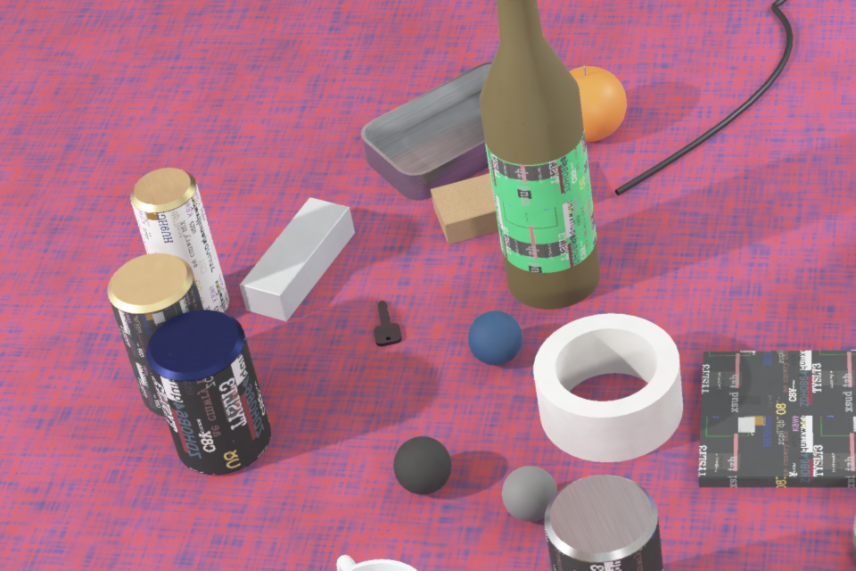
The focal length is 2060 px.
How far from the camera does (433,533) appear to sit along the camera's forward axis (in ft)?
4.883

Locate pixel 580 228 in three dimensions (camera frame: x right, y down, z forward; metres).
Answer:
(0.118, -0.044, 1.599)

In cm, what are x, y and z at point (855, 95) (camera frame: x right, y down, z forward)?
(37.1, -16.5, 178.6)

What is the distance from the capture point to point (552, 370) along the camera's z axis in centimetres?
152.4

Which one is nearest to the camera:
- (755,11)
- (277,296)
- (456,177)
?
(277,296)

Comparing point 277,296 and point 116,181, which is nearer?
point 277,296

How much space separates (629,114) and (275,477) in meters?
0.490

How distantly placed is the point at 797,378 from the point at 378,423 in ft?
1.045

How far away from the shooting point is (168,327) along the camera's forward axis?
5.004 feet

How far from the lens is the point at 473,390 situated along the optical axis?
1588 millimetres

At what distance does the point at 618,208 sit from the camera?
5.646 ft

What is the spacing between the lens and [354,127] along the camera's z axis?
1.852m

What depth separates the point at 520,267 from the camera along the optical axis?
1.623 meters

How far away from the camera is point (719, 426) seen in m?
1.511

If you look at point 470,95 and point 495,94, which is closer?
point 495,94

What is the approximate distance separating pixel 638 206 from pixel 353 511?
0.386 meters

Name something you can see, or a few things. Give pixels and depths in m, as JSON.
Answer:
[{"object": "can", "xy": [179, 228], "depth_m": 1.609}]

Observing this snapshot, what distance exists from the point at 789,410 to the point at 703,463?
0.080 metres
